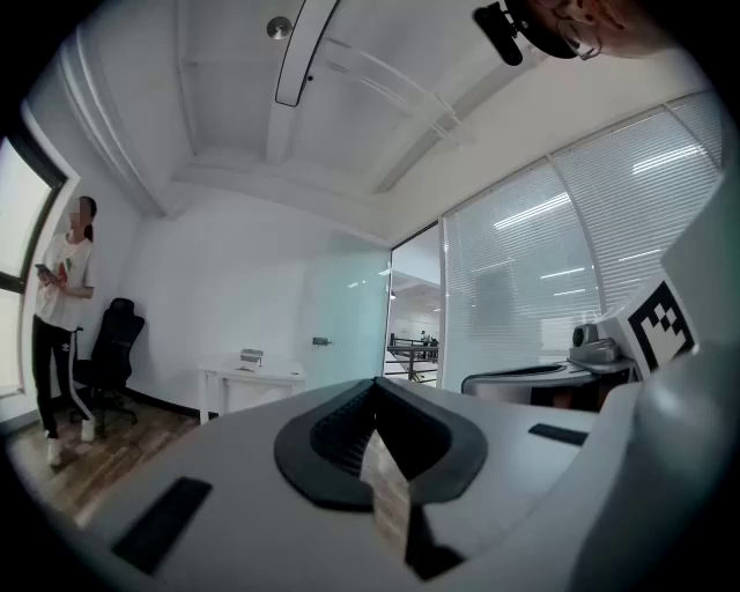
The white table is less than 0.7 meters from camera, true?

no

